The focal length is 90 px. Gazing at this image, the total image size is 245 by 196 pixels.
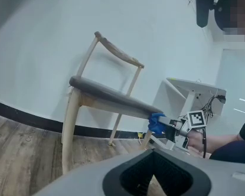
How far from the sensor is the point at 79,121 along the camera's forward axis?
658 mm

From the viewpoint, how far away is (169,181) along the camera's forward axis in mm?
57

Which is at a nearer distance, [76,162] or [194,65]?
[76,162]

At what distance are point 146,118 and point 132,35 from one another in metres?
0.680

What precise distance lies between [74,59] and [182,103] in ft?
4.777

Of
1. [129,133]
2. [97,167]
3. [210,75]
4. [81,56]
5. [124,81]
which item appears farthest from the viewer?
[210,75]

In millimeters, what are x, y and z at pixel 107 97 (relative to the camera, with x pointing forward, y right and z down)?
(238, -40, -2)

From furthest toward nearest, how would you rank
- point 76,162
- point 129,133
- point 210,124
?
point 210,124 > point 129,133 > point 76,162

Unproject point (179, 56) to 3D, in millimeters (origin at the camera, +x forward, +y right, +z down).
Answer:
(927, 675, -553)

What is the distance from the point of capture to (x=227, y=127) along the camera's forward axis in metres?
0.764

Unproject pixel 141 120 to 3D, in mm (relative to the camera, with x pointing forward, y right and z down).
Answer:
(920, 196, 244)

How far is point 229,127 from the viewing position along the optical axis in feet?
2.419

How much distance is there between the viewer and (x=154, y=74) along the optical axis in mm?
851

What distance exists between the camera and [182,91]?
3.354 ft

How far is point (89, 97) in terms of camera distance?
0.233 meters

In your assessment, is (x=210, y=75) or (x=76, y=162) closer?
(x=76, y=162)

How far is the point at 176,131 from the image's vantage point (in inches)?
11.28

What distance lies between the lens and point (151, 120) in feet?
1.126

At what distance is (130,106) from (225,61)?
7.967 ft

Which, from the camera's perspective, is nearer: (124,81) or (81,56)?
(81,56)

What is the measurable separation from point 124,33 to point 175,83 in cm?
68.2

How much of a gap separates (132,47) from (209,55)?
2.019 m

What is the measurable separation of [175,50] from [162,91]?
0.534 m
